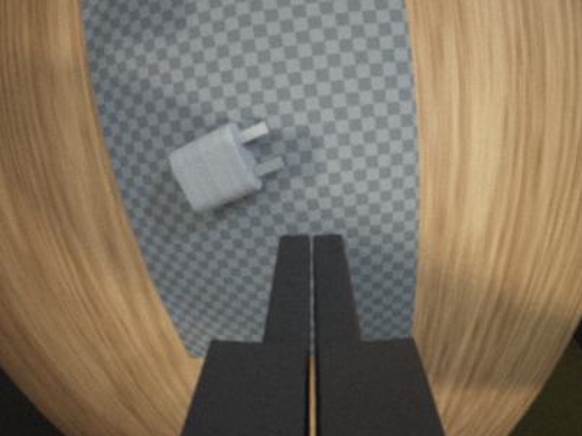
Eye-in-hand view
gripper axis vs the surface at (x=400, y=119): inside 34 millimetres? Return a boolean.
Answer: False
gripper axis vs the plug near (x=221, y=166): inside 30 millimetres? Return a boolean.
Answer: False
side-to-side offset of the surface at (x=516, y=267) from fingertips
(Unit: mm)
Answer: Best guess: 177 millimetres to the right.
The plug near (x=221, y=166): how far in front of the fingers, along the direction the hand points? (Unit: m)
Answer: Roughly 0.049 metres.
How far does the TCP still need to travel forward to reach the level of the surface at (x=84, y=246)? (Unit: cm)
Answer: I'd say 8.1 centimetres.
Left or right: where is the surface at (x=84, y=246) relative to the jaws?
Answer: Hmm, left.
